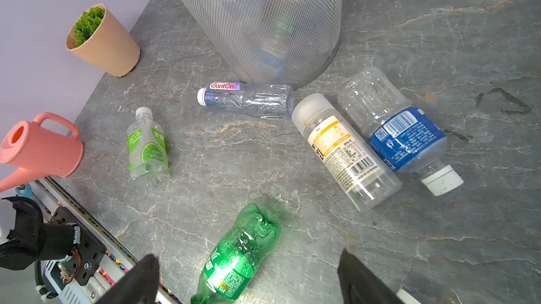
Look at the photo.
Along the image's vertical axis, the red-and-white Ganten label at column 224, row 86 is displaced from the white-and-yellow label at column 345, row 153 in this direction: up.
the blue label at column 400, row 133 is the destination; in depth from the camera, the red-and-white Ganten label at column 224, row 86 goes closer
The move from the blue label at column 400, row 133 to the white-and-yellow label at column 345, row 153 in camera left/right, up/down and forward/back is 0.055 m left, 0.021 m down and 0.016 m forward.
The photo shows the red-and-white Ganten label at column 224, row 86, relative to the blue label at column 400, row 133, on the left.
